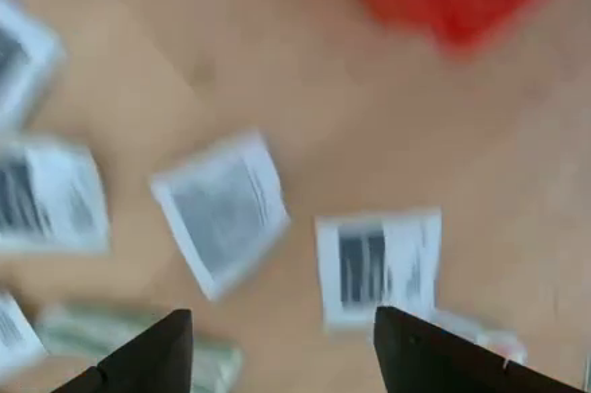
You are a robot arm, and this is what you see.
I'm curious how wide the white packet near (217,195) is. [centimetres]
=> 4.9 cm
